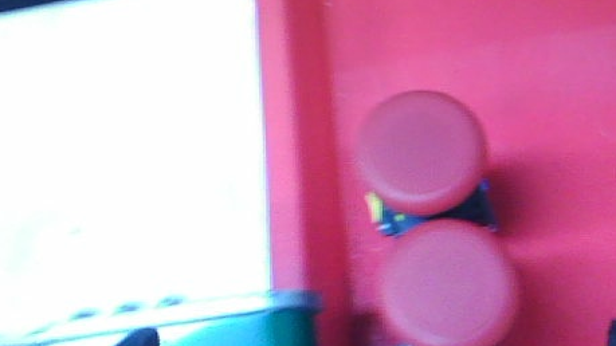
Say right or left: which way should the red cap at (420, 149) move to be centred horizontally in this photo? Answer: Left.
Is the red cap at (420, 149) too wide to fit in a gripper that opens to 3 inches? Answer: No.
